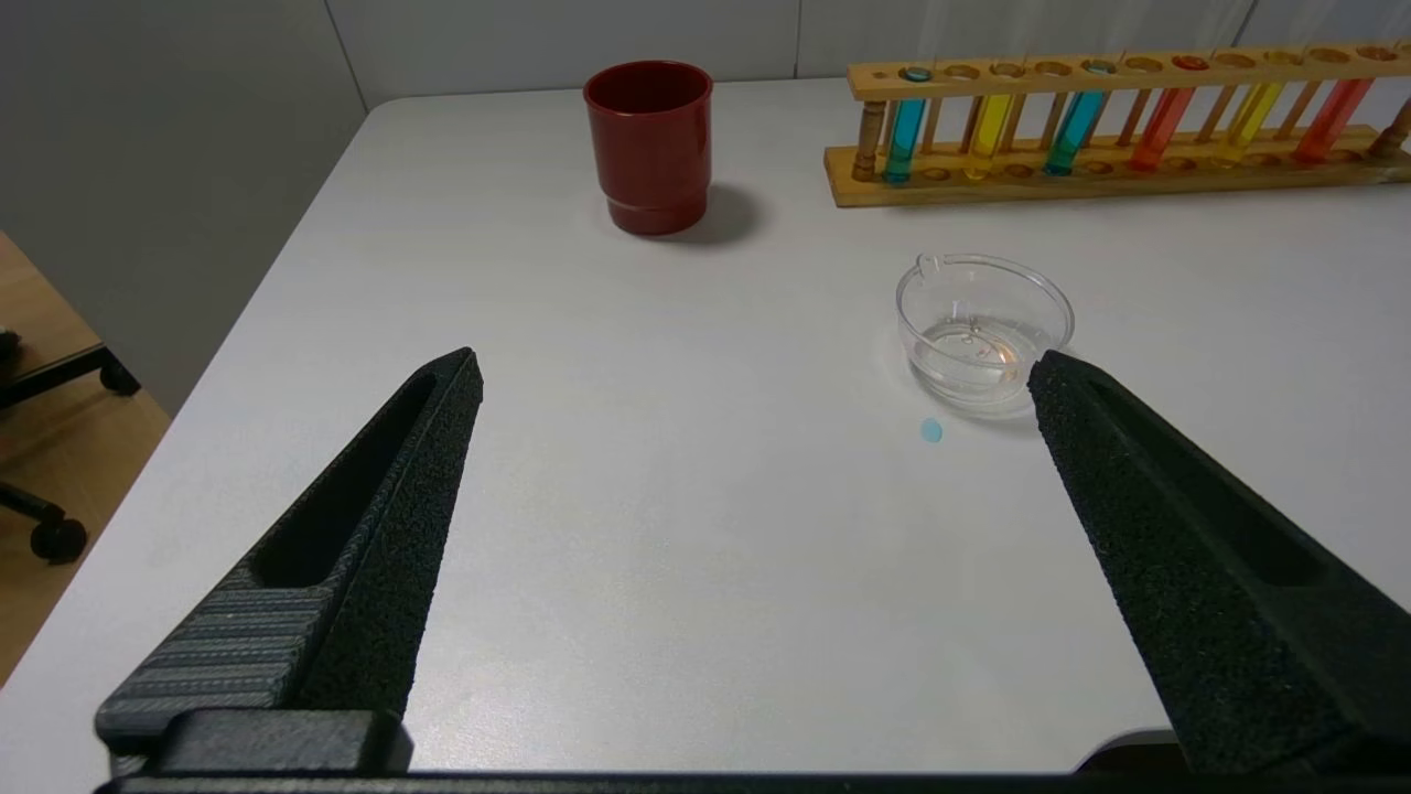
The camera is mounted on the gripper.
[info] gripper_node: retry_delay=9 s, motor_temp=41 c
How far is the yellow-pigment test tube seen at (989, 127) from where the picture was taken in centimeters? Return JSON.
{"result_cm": 49.0}
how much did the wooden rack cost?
can't tell from a photo
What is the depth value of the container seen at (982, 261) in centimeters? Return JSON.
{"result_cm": 40.4}
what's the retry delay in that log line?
the retry delay is 9 s.
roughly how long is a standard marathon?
about 42.2 km
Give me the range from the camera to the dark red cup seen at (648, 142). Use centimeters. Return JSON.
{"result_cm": 43.2}
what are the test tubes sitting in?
the test tubes are sitting in a wooden rack.
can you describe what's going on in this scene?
a black two-fingered gripper is reaching over a white table. on the table there's a dark red cup, a clear round dish and a wooden rack of test tubes with colored liquids. a bit of wood-look floor with black wheeled legs shows off to the left.
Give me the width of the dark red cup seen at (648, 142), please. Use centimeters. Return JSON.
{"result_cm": 7.5}
